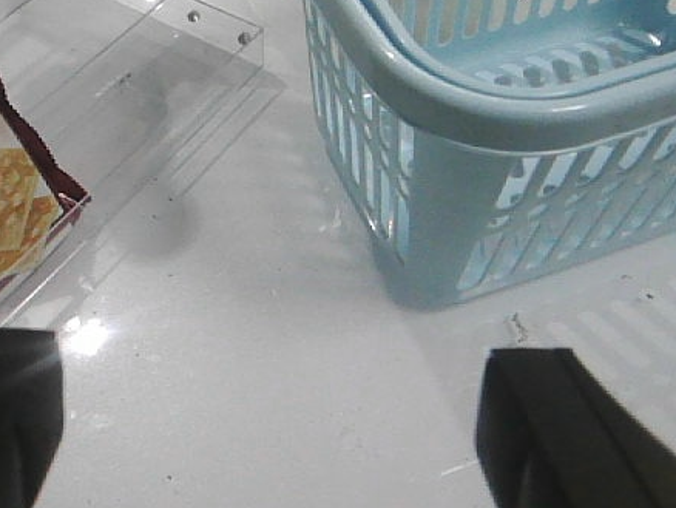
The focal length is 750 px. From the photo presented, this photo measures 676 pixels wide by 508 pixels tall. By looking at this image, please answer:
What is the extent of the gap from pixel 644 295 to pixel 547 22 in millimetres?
210

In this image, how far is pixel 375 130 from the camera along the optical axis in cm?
35.5

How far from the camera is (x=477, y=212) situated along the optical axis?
328 millimetres

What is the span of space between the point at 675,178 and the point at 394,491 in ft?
0.67

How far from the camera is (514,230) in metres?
0.36

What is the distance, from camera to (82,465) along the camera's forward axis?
0.36 meters

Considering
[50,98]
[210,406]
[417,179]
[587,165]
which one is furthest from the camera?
[50,98]

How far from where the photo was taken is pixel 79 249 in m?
0.43

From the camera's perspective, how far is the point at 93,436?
371 mm

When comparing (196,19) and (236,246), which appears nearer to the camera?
(236,246)

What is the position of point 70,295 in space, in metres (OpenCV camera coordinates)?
(-0.149, 0.023, 0.414)

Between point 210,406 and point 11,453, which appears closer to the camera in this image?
point 11,453

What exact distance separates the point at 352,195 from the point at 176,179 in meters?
0.11

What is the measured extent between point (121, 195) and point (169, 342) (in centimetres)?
10.8

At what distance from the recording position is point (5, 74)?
51.5cm

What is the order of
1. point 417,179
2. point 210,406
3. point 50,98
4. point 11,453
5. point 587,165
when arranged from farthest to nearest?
point 50,98 → point 210,406 → point 587,165 → point 417,179 → point 11,453

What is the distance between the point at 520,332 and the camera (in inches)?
16.17

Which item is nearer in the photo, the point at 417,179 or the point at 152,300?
the point at 417,179

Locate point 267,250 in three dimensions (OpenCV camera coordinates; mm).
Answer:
(-41, -2, 436)

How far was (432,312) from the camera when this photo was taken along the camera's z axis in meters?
0.42

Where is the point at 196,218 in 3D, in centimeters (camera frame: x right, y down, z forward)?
(-8.5, -2.1, 44.8)

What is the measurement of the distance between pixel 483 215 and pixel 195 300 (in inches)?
6.70

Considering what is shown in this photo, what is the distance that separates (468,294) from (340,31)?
0.18 metres
